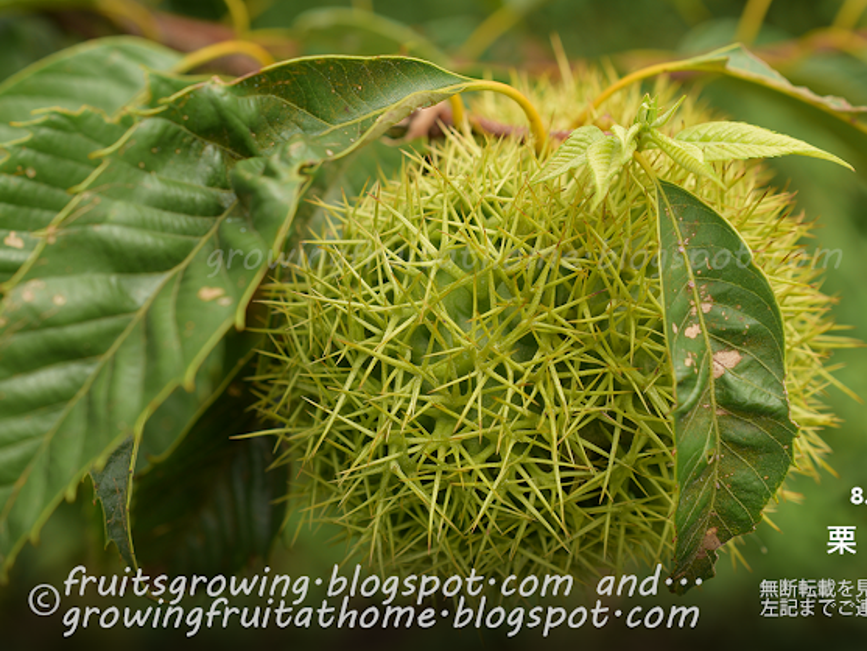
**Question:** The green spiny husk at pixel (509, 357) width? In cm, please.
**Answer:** 8.8cm

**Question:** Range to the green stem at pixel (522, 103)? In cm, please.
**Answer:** 13.8cm

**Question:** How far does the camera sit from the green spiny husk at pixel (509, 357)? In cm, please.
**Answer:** 12.8cm

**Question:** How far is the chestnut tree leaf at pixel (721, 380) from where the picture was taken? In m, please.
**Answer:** 0.121m

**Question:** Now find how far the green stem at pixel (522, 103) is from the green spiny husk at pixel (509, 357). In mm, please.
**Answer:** 43mm

